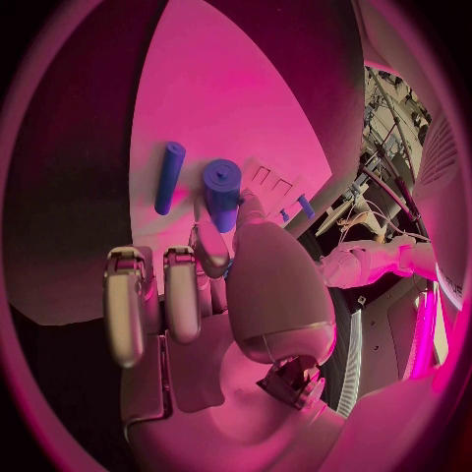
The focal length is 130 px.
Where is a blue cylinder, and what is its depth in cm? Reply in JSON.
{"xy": [174, 154], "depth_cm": 7.2}
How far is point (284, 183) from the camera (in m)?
0.155
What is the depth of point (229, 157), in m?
0.115
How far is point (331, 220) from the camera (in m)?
1.468
